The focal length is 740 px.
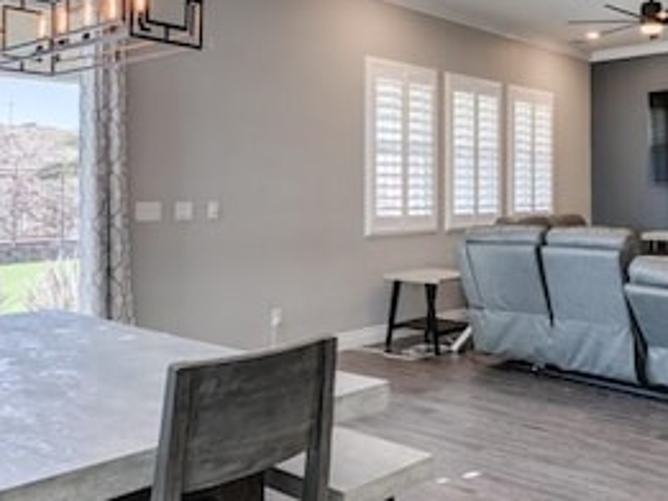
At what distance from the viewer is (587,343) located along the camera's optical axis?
4766mm

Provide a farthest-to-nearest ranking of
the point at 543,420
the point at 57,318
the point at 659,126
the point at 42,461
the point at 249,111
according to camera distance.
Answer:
the point at 659,126 → the point at 249,111 → the point at 543,420 → the point at 57,318 → the point at 42,461

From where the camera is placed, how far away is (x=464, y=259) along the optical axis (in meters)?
5.40

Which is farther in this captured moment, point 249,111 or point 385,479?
point 249,111

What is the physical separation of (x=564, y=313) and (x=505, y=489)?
5.70 feet

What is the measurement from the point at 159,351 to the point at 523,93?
6.19 metres

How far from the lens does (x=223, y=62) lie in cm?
540

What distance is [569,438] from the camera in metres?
4.01

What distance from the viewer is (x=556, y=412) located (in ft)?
14.6

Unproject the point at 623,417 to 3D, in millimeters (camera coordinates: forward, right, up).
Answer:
(4301, 1745, -1004)

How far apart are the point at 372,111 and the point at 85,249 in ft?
8.72

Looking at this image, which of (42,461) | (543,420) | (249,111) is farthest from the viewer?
(249,111)

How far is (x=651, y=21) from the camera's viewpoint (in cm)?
556

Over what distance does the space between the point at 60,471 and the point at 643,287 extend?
11.3 ft

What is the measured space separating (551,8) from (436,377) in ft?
12.5

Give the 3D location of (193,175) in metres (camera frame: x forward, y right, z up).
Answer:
(5.32, -0.92, 0.54)

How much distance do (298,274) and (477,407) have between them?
1.96 meters

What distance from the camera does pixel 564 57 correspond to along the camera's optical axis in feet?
27.9

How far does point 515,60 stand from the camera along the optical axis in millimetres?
7865

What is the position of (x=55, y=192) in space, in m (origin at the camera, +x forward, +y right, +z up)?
(4.94, -1.66, 0.38)

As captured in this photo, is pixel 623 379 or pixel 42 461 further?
pixel 623 379

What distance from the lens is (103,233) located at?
4.79m

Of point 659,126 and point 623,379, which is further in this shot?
point 659,126
